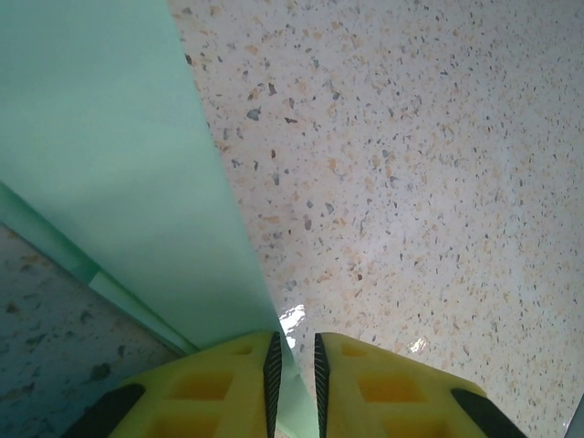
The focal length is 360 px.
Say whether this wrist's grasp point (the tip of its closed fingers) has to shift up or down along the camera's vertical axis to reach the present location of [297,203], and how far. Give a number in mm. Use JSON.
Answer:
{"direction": "up", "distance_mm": 39}

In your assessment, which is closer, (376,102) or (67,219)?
(67,219)

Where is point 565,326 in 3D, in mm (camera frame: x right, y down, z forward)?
(169, 67, 217)

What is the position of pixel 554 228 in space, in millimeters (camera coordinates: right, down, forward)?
(158, 6, 212)

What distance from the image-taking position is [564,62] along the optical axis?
22.9cm

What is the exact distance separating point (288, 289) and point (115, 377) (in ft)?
0.155

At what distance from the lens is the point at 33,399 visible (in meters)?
0.067

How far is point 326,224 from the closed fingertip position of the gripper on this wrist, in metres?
0.038

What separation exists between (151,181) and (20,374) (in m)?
0.045

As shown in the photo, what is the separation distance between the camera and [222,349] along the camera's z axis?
78 mm

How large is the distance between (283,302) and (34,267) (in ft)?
0.193

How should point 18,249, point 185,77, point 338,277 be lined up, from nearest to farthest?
point 18,249, point 185,77, point 338,277

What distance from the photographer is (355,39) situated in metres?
0.120

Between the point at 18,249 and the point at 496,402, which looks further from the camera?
the point at 496,402

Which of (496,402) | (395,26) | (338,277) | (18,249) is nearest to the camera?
(18,249)

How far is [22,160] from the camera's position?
6.8cm

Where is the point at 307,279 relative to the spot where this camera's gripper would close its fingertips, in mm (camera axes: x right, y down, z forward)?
(3, -16, 12)

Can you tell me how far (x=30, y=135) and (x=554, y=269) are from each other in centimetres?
25.5

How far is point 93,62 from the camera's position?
0.075 metres

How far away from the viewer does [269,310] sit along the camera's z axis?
0.318ft

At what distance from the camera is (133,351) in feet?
0.254

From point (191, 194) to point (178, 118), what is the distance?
0.019 meters

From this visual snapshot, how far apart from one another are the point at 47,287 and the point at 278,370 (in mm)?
53

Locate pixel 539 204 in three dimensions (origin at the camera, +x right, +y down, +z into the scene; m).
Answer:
(0.141, -0.008, 0.201)

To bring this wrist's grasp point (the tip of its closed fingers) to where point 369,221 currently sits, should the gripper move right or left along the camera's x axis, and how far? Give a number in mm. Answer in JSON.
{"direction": "right", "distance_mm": 25}

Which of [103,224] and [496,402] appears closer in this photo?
[103,224]

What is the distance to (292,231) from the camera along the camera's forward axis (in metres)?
0.102
